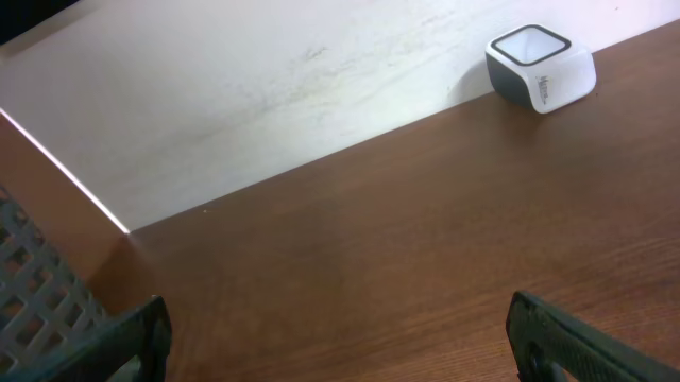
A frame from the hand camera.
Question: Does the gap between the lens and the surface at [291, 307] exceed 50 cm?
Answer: no

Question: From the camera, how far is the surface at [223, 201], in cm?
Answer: 66 cm

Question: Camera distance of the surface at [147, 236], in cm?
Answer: 67 cm

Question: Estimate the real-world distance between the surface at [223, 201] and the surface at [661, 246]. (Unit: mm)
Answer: 618 mm

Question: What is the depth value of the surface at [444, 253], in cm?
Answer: 33 cm

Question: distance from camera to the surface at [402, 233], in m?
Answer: 0.37 m

